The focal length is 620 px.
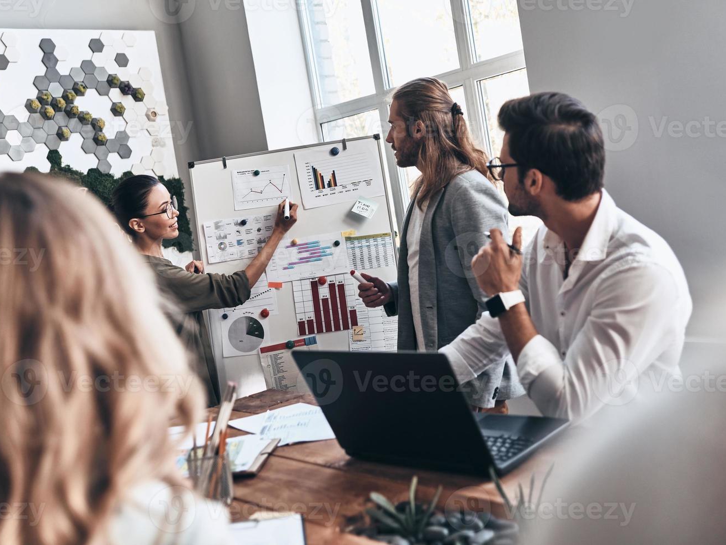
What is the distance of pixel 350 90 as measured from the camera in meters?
3.64

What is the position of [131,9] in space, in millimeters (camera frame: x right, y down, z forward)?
(-1388, -1580, 3724)

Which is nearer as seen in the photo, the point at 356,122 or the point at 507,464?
the point at 507,464

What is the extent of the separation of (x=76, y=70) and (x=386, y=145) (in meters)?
1.76

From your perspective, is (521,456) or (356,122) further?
(356,122)

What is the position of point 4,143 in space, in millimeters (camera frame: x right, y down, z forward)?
(-1823, -656, 3144)

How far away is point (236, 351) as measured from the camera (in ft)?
9.82

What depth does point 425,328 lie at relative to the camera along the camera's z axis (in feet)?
7.36

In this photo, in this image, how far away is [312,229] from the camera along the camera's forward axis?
118 inches

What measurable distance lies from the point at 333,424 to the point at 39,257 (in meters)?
0.80

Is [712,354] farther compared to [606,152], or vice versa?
[606,152]

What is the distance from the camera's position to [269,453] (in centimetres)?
136

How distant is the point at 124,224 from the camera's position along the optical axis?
8.35 ft

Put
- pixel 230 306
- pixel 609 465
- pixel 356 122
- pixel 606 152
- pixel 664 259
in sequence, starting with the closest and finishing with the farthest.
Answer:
pixel 609 465 → pixel 664 259 → pixel 606 152 → pixel 230 306 → pixel 356 122

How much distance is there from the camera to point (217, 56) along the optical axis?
12.4 ft

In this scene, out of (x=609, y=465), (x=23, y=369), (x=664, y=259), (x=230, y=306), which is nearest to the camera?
(x=23, y=369)

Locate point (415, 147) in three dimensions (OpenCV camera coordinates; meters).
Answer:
(0.20, -0.47, 2.32)

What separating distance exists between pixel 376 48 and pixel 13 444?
3191 millimetres

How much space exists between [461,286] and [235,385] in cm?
124

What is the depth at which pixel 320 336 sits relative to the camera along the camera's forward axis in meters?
2.96

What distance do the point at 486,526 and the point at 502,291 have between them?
2.34 feet

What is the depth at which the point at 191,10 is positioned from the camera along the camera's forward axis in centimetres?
387

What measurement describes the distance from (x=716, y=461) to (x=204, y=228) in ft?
8.10
